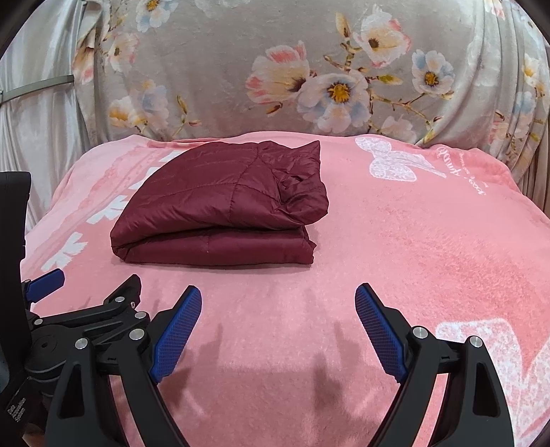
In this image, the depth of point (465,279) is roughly 167 mm.
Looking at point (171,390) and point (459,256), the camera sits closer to point (171,390).
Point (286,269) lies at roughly 216 mm from the camera.
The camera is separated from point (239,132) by 645 mm.
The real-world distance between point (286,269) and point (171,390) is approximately 155 mm.
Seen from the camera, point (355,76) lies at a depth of 483 mm.
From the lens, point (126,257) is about 229 mm away.
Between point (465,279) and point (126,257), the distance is 400 mm.
